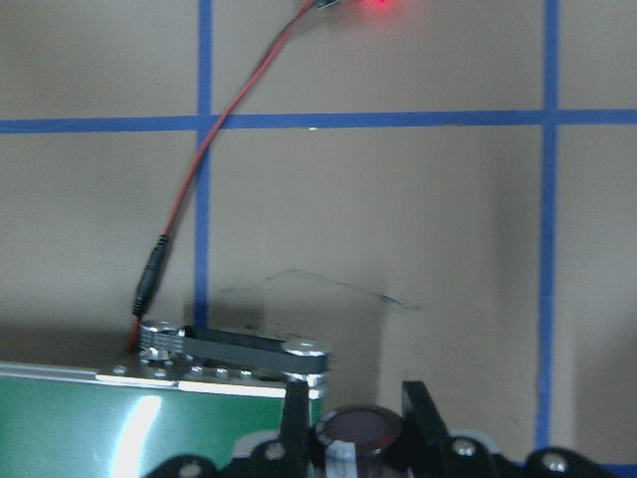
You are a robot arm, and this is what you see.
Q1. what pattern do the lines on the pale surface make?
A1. a grid

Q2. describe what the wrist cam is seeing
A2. A dark gripper holds a dark reddish round object over a pale surface marked with blue lines, next to a green panel with metal fittings and a thin red wire running to a red light.

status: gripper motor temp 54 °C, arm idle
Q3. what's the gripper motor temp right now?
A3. The gripper motor is at 54 °C.

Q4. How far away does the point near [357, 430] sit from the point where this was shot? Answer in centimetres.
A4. 13.8

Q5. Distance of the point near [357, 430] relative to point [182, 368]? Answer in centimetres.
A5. 15.9

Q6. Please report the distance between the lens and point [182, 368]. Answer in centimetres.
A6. 26.6

